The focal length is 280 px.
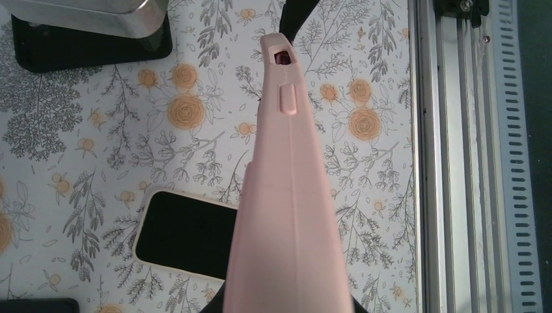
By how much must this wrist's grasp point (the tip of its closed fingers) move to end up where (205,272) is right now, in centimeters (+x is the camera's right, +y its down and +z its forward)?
(-7.2, 8.0, 18.1)

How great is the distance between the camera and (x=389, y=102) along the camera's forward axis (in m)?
0.34

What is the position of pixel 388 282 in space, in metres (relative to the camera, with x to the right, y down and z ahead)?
(0.123, 0.140, 0.311)

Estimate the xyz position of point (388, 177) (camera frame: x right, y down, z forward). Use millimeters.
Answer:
(129, 25, 327)

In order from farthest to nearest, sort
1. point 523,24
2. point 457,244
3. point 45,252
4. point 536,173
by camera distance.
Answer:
point 523,24
point 536,173
point 457,244
point 45,252

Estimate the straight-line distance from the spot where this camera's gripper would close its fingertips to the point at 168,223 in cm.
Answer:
21.5

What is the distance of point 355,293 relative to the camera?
304mm

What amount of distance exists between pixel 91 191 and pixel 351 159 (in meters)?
0.28

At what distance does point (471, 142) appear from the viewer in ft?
1.13

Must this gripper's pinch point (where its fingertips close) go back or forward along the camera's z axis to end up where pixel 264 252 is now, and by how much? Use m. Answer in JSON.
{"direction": "back", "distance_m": 0.045}

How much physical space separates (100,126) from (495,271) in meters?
0.47

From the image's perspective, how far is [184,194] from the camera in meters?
0.29

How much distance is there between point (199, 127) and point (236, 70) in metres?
0.08

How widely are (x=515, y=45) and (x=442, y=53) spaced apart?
106 millimetres

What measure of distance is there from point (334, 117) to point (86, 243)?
29.2 cm

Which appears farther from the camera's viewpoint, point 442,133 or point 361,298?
point 442,133

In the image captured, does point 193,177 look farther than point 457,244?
No

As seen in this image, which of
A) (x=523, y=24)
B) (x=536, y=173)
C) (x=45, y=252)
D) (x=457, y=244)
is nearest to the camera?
(x=45, y=252)

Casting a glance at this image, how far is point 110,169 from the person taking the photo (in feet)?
0.95

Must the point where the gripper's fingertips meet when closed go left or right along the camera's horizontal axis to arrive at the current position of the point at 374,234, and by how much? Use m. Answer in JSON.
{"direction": "right", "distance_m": 0.108}

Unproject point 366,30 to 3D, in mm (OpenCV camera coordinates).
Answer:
(112, -156, 348)

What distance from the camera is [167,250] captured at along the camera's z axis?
0.27m

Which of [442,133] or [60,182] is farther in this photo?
[442,133]

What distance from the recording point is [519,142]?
35.0cm

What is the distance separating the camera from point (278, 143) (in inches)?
2.64

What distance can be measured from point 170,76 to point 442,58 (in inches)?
13.18

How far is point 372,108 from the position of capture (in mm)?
336
